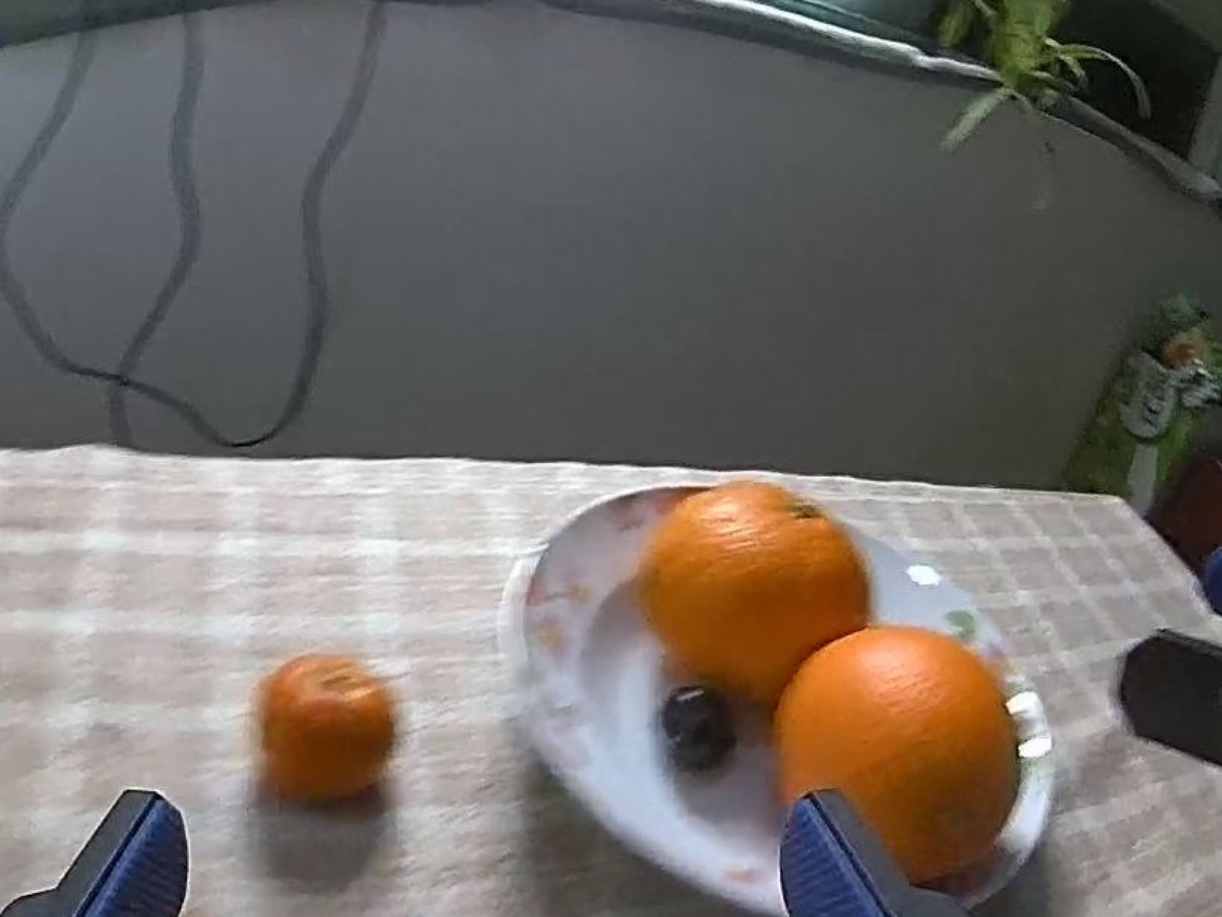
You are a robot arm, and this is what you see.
Does nudging the green package toward the left edge of the picture mean closing in on the small mandarin at (x=327, y=725) sideways? Answer in JSON. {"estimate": "yes"}
Asked to hand over the right-hand one of the two as seen in the picture, which would you give, the green package or the dark fruit at (x=698, y=725)? Answer in JSON. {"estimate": "the green package"}
With y measured upward from the image's bottom edge, is the y of the small mandarin at (x=327, y=725) less than the y of the green package? Answer in JSON. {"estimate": "yes"}
Would the green package need a longer hook than the small mandarin at (x=327, y=725) to pull it in to the camera? Answer in JSON. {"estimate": "yes"}
Looking from the camera, on which side of the small mandarin at (x=327, y=725) would you find the dark fruit at (x=698, y=725), right or left? Answer in JSON. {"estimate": "right"}
